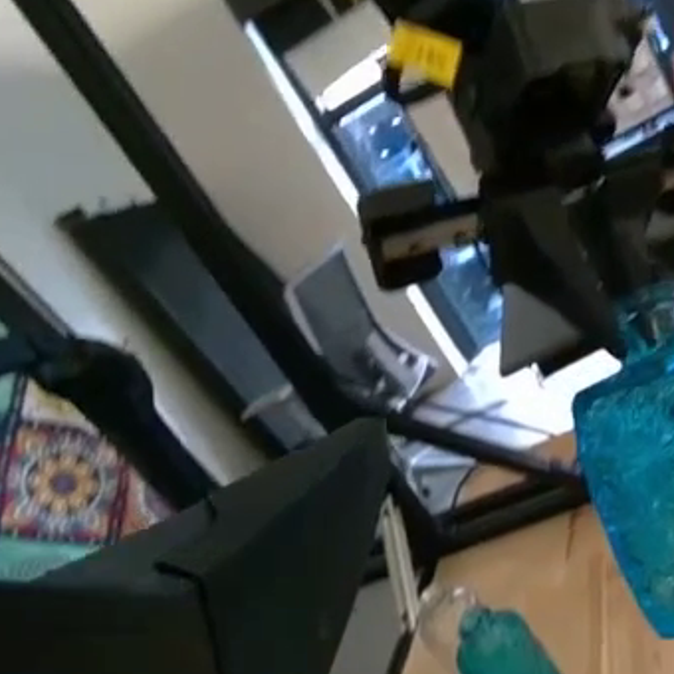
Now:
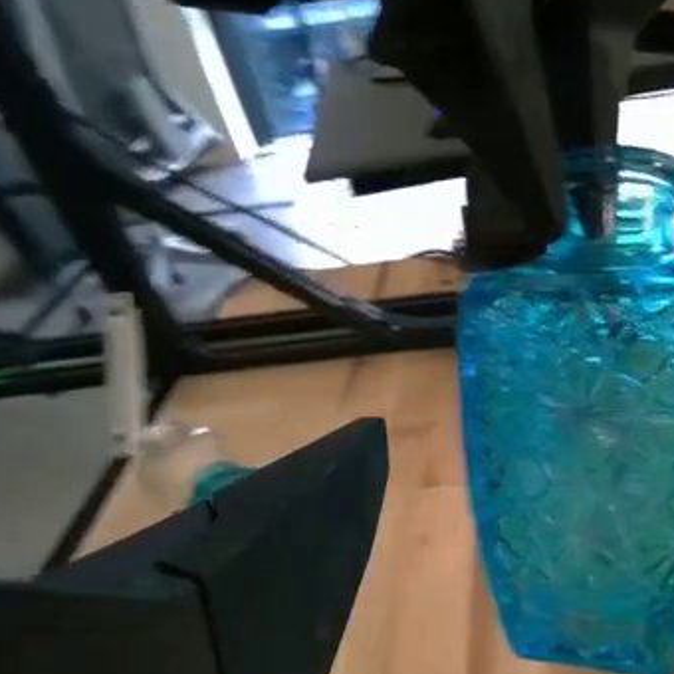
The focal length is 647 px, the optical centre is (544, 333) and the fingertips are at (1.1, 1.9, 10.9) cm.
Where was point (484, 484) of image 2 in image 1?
[615, 528]
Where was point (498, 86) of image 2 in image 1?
[562, 278]
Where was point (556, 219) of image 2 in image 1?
[627, 340]
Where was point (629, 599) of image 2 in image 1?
out of view
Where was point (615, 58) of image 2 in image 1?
[634, 236]
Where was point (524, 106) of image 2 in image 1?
[578, 284]
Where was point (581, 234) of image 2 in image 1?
[645, 347]
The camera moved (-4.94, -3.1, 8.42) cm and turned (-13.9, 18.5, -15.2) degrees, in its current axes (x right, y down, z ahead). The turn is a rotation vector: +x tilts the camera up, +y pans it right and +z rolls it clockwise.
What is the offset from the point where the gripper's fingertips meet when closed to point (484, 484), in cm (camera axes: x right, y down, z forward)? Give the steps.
In image 1: (615, 528)
Lens distortion: small
Without the rotation = (615, 528) rotated by (13.9, -18.5, 15.2) degrees = (374, 353)
Parallax in y = 353 - 484 = -131 px
Pixels from centre = 353 - 333 = 20 px
Depth = (focal length × move down - pixels from centre × move ahead) / parallax = (647 × (-3.1) - 20 × 8.42) / (-131) = (-2005.7 - 168.4) / (-131) = -2174.1 / (-131) = 16.6 cm
Right of the camera = (x - centre x) × depth / focal length = (484 - 544) × 16.6 / 647 = -1.5 cm
Down from the camera = (y - centre y) × depth / focal length = (484 - 333) × 16.6 / 647 = 3.9 cm
From the fingertips = (right, down, depth) - fingertips = (-1.5, 3.9, 16.6) - (1.1, 1.9, 10.9) = (-2.6, 2.0, 5.7) cm
Between the fingers? no
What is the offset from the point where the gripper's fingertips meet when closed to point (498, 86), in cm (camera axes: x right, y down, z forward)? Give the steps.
In image 1: (562, 278)
Lens distortion: small
Without the rotation = (562, 278) rotated by (13.9, -18.5, 15.2) degrees = (382, 86)
Parallax in x = 382 - 498 = -116 px
Pixels from centre = 382 - 544 = -162 px
Depth = (focal length × move right - pixels from centre × move ahead) / parallax = (647 × (-4.94) - (-162) × 8.42) / (-116) = (-3196.18 - (-1364.04)) / (-116) = -1832.14 / (-116) = 15.8 cm
Right of the camera = (x - centre x) × depth / focal length = (498 - 544) × 15.8 / 647 = -1.1 cm
Down from the camera = (y - centre y) × depth / focal length = (86 - 333) × 15.8 / 647 = -6.0 cm
From the fingertips = (right, down, depth) - fingertips = (-1.1, -6.0, 15.8) - (1.1, 1.9, 10.9) = (-2.2, -7.9, 4.9) cm
Between the fingers? no
